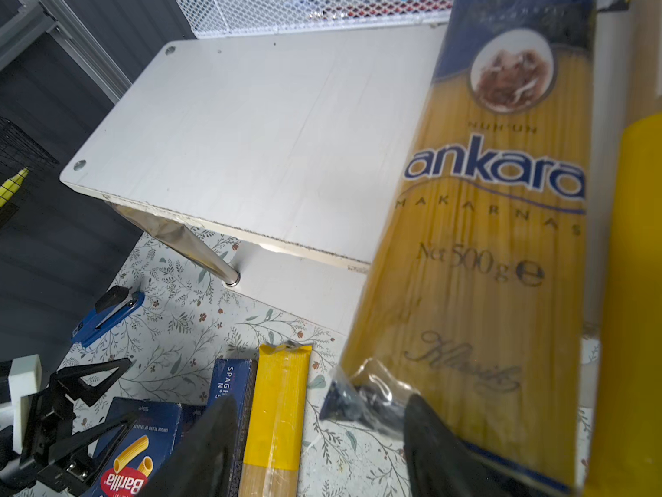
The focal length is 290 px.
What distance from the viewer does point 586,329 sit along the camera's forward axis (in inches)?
4.70

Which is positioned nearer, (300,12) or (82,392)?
(300,12)

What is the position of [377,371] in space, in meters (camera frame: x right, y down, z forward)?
(0.017, 0.043, 0.110)

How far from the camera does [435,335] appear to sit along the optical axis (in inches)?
4.23

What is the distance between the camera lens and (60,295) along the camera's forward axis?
2.056 ft

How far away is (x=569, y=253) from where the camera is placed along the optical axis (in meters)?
0.114

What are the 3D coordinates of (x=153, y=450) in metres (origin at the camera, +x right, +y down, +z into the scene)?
(-0.255, 0.270, 0.412)

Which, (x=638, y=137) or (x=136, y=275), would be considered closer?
(x=638, y=137)

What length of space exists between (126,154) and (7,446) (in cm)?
32.6

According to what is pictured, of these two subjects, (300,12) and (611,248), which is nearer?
(611,248)

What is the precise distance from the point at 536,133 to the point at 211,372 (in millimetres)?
553

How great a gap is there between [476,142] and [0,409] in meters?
0.479

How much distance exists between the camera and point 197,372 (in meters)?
0.524

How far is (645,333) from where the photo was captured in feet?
0.325

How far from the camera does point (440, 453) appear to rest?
0.072 m

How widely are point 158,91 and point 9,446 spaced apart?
39.1cm

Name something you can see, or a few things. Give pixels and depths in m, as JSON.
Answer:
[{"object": "ankara bag", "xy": [491, 215], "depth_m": 0.122}]

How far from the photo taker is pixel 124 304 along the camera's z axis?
604mm
